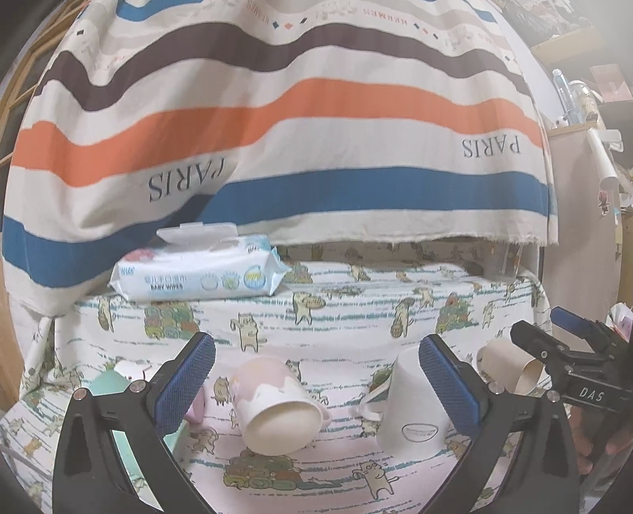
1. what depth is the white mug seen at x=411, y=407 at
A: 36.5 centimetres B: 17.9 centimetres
B
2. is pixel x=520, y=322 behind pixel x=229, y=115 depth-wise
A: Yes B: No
B
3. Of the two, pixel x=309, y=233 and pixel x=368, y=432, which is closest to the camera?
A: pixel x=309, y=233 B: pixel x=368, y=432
B
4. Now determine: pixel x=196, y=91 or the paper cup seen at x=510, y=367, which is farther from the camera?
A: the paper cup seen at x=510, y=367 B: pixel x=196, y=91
A
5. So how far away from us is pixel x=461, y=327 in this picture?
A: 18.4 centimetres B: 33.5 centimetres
B
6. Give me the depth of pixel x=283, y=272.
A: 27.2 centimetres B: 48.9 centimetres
A
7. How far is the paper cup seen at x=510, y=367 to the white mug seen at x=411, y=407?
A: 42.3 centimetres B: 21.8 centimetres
B
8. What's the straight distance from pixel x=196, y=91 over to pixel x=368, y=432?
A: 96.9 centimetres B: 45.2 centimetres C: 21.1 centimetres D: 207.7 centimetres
B
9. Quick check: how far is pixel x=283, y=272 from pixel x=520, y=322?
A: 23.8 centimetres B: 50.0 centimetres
A
